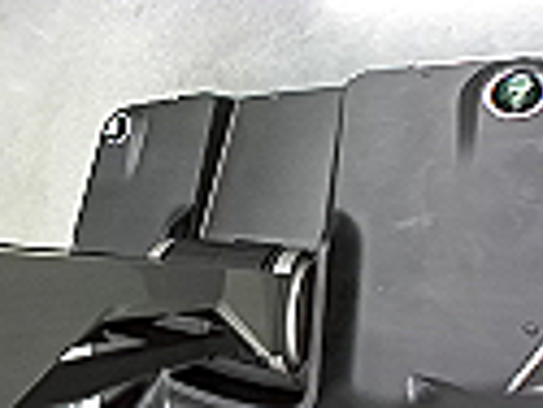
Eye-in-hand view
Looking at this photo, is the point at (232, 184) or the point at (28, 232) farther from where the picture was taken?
point at (28, 232)
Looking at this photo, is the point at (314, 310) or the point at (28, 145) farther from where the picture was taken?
point at (28, 145)
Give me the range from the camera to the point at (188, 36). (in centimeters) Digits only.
97.1
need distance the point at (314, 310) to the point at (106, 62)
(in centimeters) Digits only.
99.2
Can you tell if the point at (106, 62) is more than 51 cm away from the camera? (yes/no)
yes
